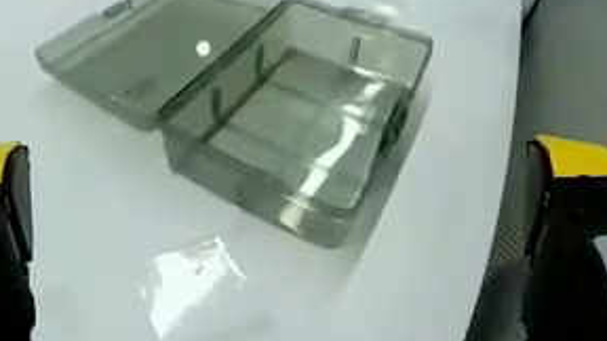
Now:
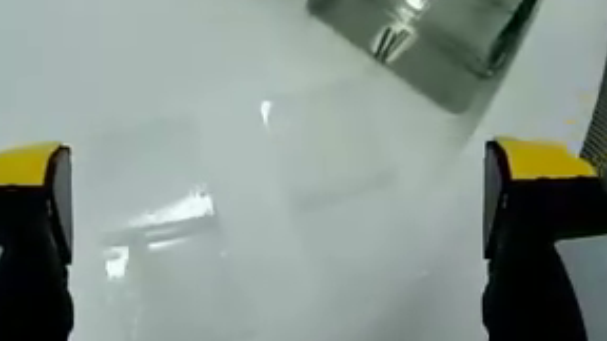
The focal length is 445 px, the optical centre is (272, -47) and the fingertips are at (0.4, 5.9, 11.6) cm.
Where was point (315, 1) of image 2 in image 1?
[176, 160]
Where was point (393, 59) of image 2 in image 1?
[262, 205]
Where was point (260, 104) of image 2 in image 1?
[135, 273]
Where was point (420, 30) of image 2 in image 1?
[289, 169]
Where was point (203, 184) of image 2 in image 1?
out of view
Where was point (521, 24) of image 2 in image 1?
[394, 141]
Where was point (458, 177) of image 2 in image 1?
[343, 313]
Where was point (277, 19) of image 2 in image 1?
[142, 183]
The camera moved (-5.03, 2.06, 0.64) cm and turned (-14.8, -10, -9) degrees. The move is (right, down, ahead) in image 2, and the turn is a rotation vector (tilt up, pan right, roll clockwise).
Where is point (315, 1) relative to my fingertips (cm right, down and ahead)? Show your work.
In image 1: (176, 160)
Lens distortion: too large to triangulate
Depth by eye ≈ 25.0 cm
Right of the camera = (x − centre x) × depth ÷ focal length = (315 − 272) × 25.0 ÷ 445 = 2.4 cm
Down from the camera = (y − centre y) × depth ÷ focal length = (1 − (-47)) × 25.0 ÷ 445 = 2.7 cm
Offset = (right, down, depth) − fingertips = (2.4, 2.7, 25.0) − (0.4, 5.9, 11.6) = (2.0, -3.2, 13.4) cm
Between the fingers? no
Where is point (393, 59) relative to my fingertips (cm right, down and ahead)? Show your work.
In image 1: (262, 205)
Lens distortion: too large to triangulate
Depth by eye ≈ 22.5 cm
Right of the camera ≈ 6.4 cm
Down from the camera ≈ 5.6 cm
Offset = (right, down, depth) − fingertips = (6.4, 5.6, 22.5) − (0.4, 5.9, 11.6) = (6.0, -0.3, 10.9) cm
Between the fingers? no
